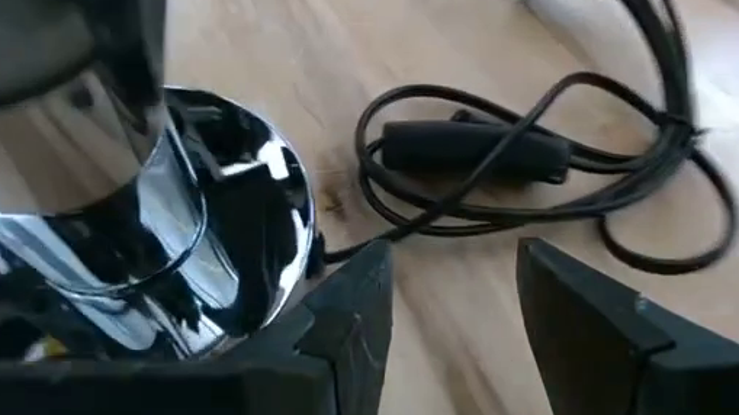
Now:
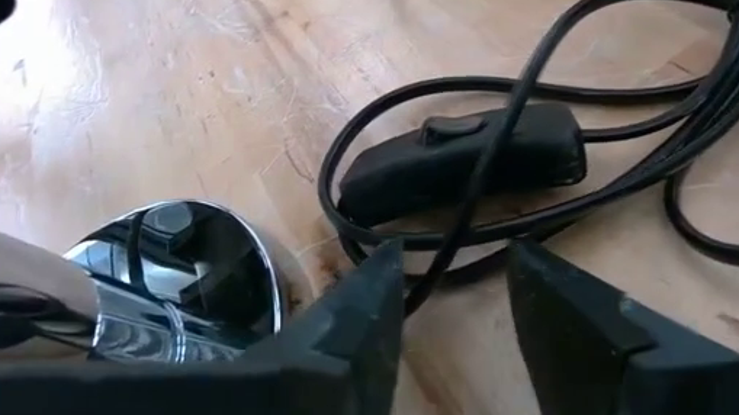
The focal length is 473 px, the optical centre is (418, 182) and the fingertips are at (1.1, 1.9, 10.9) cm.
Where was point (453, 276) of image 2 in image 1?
[439, 227]
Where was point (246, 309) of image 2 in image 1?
[275, 201]
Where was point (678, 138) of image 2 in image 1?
[617, 188]
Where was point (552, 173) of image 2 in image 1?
[530, 174]
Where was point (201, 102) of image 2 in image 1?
[202, 11]
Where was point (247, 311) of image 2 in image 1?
[275, 203]
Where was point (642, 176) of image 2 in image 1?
[594, 207]
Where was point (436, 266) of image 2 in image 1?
[423, 218]
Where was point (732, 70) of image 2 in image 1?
[657, 159]
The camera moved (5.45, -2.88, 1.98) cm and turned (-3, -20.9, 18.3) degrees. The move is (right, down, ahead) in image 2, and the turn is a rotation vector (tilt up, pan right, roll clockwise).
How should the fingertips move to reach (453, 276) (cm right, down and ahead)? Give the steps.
Match in image 1: (439, 227)
Lens distortion: small
Without the rotation = (439, 227) rotated by (3, 20.9, -18.3) degrees = (630, 166)
Parallax in x = 630 - 453 = 177 px
Pixels from centre = 630 - 418 = 212 px
Depth = (focal length * move right - pixels from centre * move ahead) / parallax = (473 * 5.45 - 212 * 1.98) / 177 = (2577.85 - 419.76) / 177 = 2158.09 / 177 = 12.2 cm
Right of the camera = (x - centre x) * depth / focal length = (453 - 418) * 12.2 / 473 = 0.9 cm
Down from the camera = (y - centre y) * depth / focal length = (276 - 182) * 12.2 / 473 = 2.4 cm
From the fingertips = (right, down, depth) - fingertips = (0.9, 2.4, 12.2) - (1.1, 1.9, 10.9) = (-0.2, 0.5, 1.3) cm
Is that point where the fingertips would close? maybe
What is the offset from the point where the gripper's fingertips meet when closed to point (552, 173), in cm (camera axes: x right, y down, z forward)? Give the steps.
Match in image 1: (530, 174)
Lens distortion: small
Without the rotation = (530, 174) rotated by (3, 20.9, -18.3) degrees = (723, 74)
Parallax in x = 723 - 552 = 171 px
Pixels from centre = 723 - 418 = 305 px
Depth = (focal length * move right - pixels from centre * move ahead) / parallax = (473 * 5.45 - 305 * 1.98) / 171 = (2577.85 - 603.9) / 171 = 1973.95 / 171 = 11.5 cm
Right of the camera = (x - centre x) * depth / focal length = (552 - 418) * 11.5 / 473 = 3.3 cm
Down from the camera = (y - centre y) * depth / focal length = (173 - 182) * 11.5 / 473 = -0.2 cm
From the fingertips = (right, down, depth) - fingertips = (3.3, -0.2, 11.5) - (1.1, 1.9, 10.9) = (2.2, -2.1, 0.6) cm
Is that point where the fingertips would close? maybe
